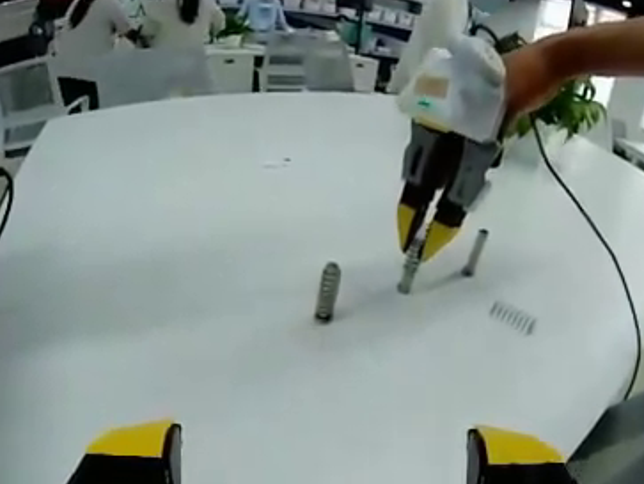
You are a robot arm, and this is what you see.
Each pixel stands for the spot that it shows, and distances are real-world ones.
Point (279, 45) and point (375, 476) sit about 3.126 m from each other.
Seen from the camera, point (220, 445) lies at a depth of 0.216 m.
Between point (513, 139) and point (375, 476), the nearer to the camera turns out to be point (375, 476).
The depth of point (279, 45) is 2.761 m.
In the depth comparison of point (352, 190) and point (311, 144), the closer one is point (352, 190).
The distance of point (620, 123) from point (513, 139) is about 3.311 m.
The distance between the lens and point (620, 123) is 2.784 m.
